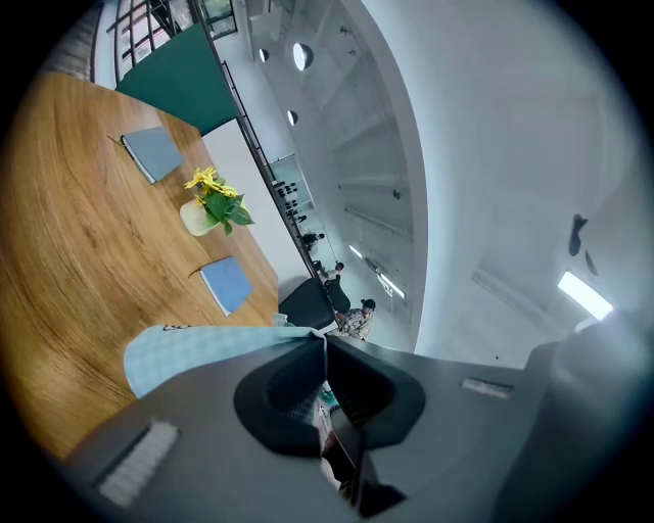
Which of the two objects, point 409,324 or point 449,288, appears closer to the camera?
point 449,288

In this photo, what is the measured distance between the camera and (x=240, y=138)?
0.60m

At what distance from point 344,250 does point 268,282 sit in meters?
5.33

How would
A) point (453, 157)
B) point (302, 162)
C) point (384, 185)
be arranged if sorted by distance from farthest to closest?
point (302, 162) > point (384, 185) > point (453, 157)

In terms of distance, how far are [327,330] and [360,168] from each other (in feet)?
14.01

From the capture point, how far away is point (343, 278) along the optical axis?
5400mm

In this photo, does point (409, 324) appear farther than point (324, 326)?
Yes

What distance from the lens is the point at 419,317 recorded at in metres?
2.17

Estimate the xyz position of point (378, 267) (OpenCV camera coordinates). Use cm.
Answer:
(178.5, 27.9, 514.1)

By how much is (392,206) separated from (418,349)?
3404mm

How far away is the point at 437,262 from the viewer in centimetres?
163.2

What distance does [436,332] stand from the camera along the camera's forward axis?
8.881 feet

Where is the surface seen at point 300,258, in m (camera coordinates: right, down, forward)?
(-0.172, -0.001, 1.009)

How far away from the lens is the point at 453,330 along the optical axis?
2948mm

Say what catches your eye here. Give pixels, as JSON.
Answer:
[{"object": "checked fabric", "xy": [195, 347]}]

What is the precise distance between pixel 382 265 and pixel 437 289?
10.507 feet

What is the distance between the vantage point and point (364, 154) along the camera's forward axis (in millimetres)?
3477

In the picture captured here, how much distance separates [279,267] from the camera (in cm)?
99.3
